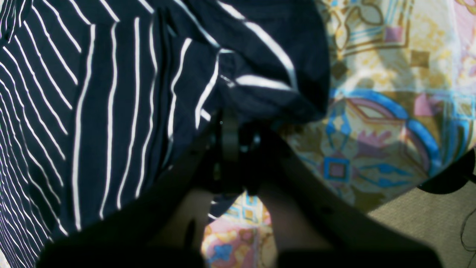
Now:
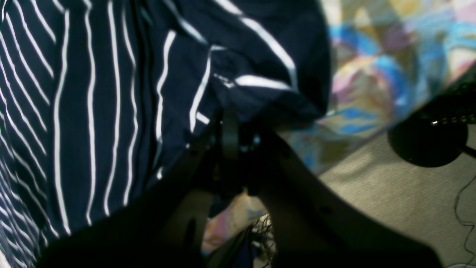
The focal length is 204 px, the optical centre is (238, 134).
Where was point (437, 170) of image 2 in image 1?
[446, 197]
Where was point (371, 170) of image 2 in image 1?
hidden
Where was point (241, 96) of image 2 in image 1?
moved
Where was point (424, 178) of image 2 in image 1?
[435, 205]
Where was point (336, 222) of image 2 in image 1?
on the gripper
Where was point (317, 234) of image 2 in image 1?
on the gripper
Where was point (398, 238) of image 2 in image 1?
on the gripper
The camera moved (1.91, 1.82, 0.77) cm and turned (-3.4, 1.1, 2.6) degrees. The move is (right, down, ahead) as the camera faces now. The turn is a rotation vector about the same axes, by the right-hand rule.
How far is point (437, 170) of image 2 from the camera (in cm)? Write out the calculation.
Same point in image 1: (446, 197)
Lens distortion: small
Without the rotation = (446, 197) rotated by (3.4, -1.1, -2.6) degrees = (437, 174)
Disparity in y = 174 - 170 = 4 px, too small to triangulate
Depth by eye: about 68.0 cm
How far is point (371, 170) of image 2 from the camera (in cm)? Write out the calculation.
Same point in image 1: hidden, so can't triangulate
Depth by eye: about 75.6 cm
